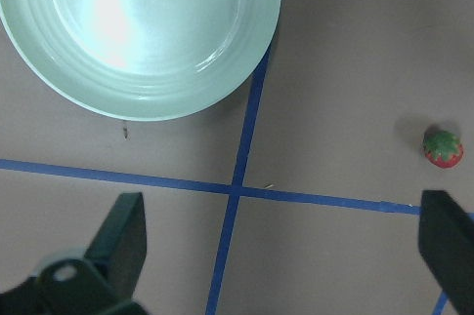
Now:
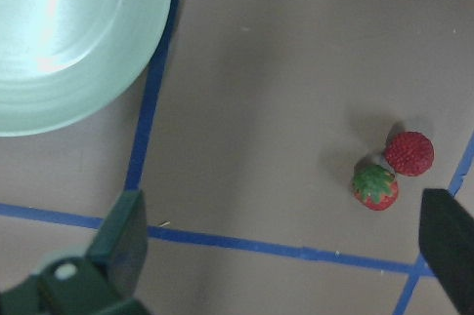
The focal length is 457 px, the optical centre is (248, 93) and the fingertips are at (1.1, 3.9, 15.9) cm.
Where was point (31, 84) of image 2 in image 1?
[167, 80]
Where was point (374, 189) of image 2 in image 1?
[444, 149]
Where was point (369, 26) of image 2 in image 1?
[433, 17]
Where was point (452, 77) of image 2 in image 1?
out of view
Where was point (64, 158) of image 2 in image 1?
[189, 137]
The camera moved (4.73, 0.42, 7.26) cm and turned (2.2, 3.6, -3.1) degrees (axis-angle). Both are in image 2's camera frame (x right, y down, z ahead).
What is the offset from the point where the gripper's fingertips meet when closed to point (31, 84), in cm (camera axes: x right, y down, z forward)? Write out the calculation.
Same point in image 1: (167, 80)
Lens distortion: small
With the camera's turn undone = (167, 80) rotated by (-2.2, -3.6, 3.1) degrees = (137, 92)
Parallax in x = 137 - 31 = 106 px
Pixels from centre = 137 - 248 = -111 px
Depth = (focal length * move right - pixels from centre * move ahead) / parallax = (457 * 4.73 - (-111) * 7.26) / 106 = (2161.61 - (-805.86)) / 106 = 2967.47 / 106 = 28.0 cm
Right of the camera = (x - centre x) * depth / focal length = (31 - 248) * 28.0 / 457 = -13.3 cm
Down from the camera = (y - centre y) * depth / focal length = (84 - 93) * 28.0 / 457 = -0.6 cm
From the fingertips = (right, down, depth) - fingertips = (-13.3, -0.6, 28.0) - (1.1, 3.9, 15.9) = (-14.4, -4.5, 12.1) cm
Between the fingers? no
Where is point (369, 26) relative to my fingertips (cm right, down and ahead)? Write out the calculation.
Same point in image 1: (433, 17)
Lens distortion: small
With the camera's turn undone = (433, 17) rotated by (-2.2, -3.6, 3.1) degrees = (403, 46)
Parallax in x = 403 - 369 = 34 px
Pixels from centre = 403 - 248 = 155 px
Depth = (focal length * move right - pixels from centre * move ahead) / parallax = (457 * 4.73 - 155 * 7.26) / 34 = (2161.61 - 1125.3) / 34 = 1036.31 / 34 = 30.5 cm
Right of the camera = (x - centre x) * depth / focal length = (369 - 248) * 30.5 / 457 = 8.1 cm
Down from the camera = (y - centre y) * depth / focal length = (26 - 93) * 30.5 / 457 = -4.5 cm
From the fingertips = (right, down, depth) - fingertips = (8.1, -4.5, 30.5) - (1.1, 3.9, 15.9) = (7.0, -8.4, 14.6) cm
Between the fingers? no
